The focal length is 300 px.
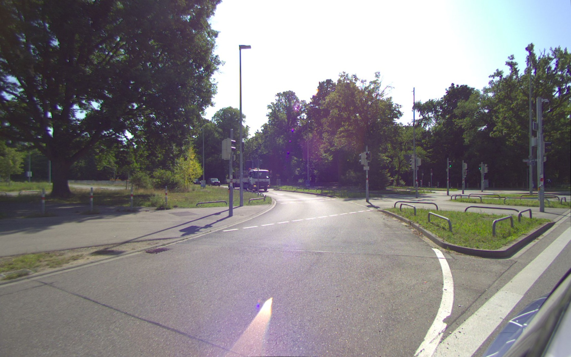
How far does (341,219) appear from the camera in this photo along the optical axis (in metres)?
10.9

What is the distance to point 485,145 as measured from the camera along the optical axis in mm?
51699

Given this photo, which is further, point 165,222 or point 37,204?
point 37,204

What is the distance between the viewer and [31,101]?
66.5 feet

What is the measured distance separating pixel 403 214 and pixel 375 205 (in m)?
4.80

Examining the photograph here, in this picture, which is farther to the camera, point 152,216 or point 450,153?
point 450,153

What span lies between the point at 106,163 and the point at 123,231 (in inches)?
972

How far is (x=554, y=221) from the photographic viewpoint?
964 cm

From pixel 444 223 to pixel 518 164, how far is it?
60.6 metres

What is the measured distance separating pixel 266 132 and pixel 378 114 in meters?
44.2

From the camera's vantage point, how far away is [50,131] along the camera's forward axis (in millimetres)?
23548

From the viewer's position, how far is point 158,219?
10612 millimetres

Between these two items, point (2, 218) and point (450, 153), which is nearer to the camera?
point (2, 218)

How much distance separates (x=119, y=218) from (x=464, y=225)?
439 inches

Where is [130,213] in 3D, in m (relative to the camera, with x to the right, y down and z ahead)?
(-6.19, 1.50, 12.07)

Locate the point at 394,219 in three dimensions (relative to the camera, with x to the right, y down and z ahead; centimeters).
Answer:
(407, 154, 1067)

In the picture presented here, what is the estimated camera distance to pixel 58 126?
2176cm

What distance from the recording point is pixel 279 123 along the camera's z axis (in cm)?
7018

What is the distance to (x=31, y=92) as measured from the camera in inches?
799

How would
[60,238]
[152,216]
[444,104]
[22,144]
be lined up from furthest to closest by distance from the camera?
[444,104] > [22,144] > [152,216] > [60,238]

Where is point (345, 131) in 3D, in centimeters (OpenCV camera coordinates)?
(844, -558, 3916)

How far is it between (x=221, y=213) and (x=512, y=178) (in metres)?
57.0

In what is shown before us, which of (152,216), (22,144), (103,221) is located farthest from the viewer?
(22,144)
